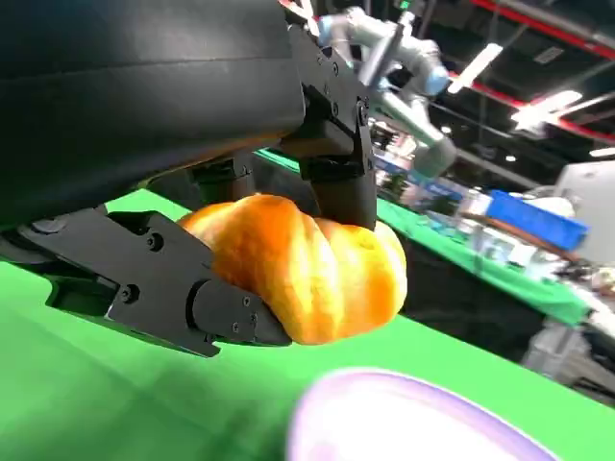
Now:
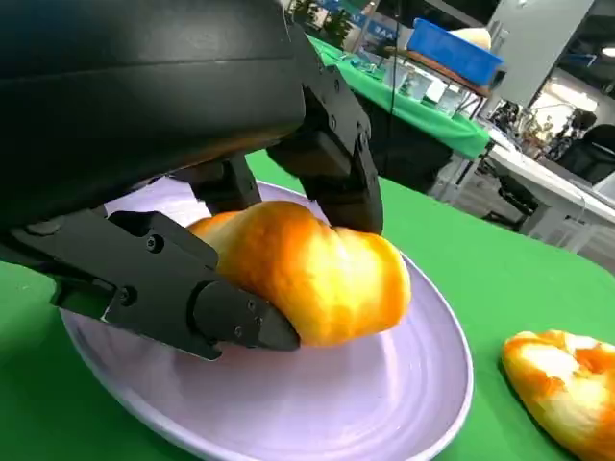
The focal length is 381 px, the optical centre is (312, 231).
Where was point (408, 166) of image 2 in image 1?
[498, 331]
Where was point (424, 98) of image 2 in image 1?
[509, 262]
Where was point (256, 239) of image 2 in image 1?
moved
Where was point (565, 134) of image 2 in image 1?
out of view
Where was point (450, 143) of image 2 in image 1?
[542, 309]
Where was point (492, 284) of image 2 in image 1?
out of view
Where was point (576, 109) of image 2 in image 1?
out of view
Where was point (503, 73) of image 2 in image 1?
[584, 236]
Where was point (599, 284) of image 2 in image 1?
out of view
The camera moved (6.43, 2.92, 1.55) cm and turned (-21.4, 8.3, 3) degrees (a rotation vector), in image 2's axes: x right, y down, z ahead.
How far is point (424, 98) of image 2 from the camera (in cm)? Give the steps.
Same point in image 1: (509, 262)
Lens distortion: small
Without the rotation = (509, 262) rotated by (21.4, -8.3, -3) degrees = (448, 110)
Shift in x = 448 - 424 = 24 px
Pixels from centre = 448 - 312 = 136 px
Depth = (focal length · move right - pixels from centre · move ahead) / shift = (381 · 6.43 - 136 · 1.55) / 24 = (2449.83 - 210.8) / 24 = 2239.03 / 24 = 93.3 cm
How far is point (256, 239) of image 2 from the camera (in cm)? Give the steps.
Same point in image 1: it moved, so can't triangulate
Estimated depth ≈ 12.5 cm
